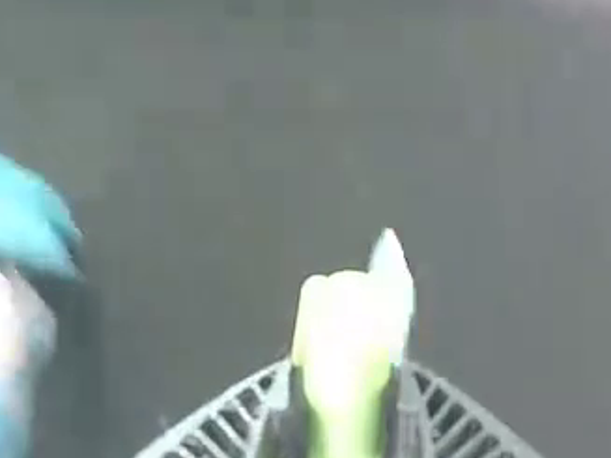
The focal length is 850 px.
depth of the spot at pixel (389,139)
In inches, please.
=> 15.6 inches
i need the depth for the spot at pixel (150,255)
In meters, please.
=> 0.355 meters
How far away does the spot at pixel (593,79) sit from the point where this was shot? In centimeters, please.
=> 43.0 centimeters
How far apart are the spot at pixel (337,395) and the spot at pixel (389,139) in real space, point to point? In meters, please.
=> 0.284 meters
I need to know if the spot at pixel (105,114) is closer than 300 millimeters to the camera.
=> nope
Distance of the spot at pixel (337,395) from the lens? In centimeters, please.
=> 12.2 centimeters
